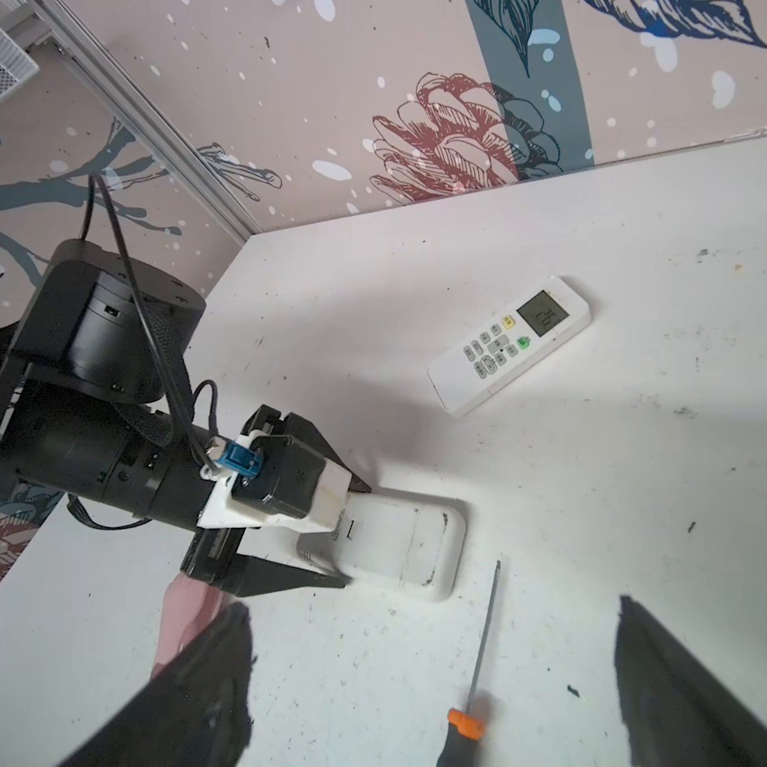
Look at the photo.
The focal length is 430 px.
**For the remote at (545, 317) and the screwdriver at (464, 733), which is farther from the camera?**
remote

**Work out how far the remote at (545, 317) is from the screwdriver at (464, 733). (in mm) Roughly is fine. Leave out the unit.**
250

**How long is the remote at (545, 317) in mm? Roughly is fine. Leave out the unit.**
129

